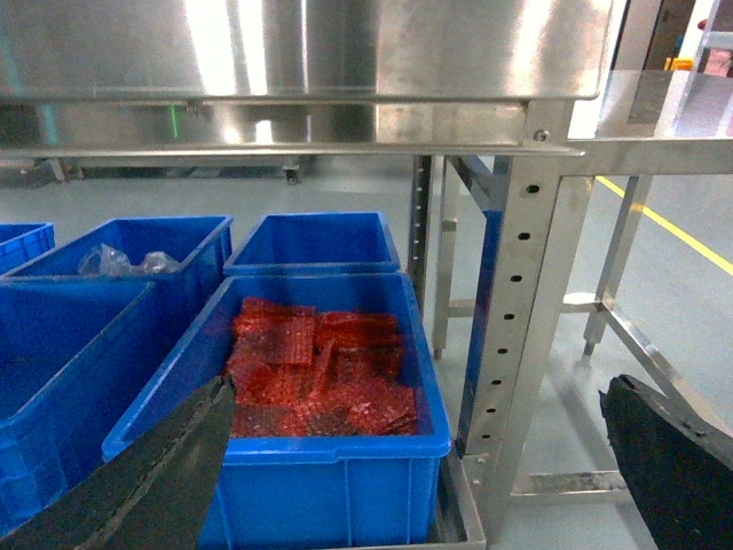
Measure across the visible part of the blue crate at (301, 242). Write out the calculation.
Physical span ≈ 33.9 cm
Edges: (243, 244), (392, 241)
Span in the image = √((392 − 243)² + (244 − 241)²) = 149 px
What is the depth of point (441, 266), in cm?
114.1
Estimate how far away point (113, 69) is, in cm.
25.1
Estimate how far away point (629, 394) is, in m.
0.09
